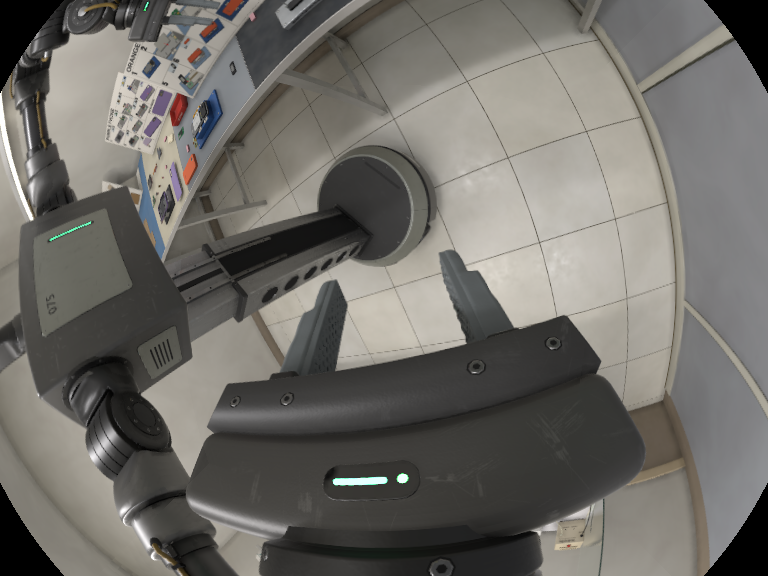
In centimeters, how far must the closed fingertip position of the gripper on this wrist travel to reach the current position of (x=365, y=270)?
134.3

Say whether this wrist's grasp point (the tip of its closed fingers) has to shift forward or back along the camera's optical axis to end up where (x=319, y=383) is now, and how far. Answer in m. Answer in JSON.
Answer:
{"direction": "back", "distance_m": 0.086}

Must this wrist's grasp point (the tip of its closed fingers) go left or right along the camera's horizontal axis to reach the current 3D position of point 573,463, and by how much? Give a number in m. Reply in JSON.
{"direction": "right", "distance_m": 0.029}

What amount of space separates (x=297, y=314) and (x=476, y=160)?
63.76 inches

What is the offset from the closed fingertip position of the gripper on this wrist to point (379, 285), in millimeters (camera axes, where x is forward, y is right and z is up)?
(1332, -30, 10)

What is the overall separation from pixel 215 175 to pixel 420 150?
5.933 feet

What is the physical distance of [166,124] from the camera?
2.192ft

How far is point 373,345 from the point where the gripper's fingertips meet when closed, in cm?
158.9

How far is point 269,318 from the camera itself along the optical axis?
2.148 metres

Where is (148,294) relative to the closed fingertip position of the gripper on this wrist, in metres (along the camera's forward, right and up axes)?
(0.100, -0.327, -0.014)

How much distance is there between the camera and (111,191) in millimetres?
280

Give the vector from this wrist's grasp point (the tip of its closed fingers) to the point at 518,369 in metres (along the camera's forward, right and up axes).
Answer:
(-0.101, 0.027, -0.023)

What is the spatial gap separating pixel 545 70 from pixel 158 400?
295.3 centimetres

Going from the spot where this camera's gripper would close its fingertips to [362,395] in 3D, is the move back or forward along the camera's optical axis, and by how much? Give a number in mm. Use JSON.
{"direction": "back", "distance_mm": 93}

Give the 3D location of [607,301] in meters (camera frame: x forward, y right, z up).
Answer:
(0.929, 1.084, -0.065)

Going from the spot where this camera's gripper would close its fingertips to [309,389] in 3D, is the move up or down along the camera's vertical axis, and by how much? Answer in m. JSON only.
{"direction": "down", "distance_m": 0.032}

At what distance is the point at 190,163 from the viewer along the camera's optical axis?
0.640 m

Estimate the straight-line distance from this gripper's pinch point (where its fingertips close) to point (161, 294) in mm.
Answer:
332

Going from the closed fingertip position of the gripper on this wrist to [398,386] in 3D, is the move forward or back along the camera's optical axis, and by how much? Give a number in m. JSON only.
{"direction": "back", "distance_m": 0.094}

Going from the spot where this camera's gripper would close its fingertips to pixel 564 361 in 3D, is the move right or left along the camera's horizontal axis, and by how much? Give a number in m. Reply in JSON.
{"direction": "right", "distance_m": 0.038}
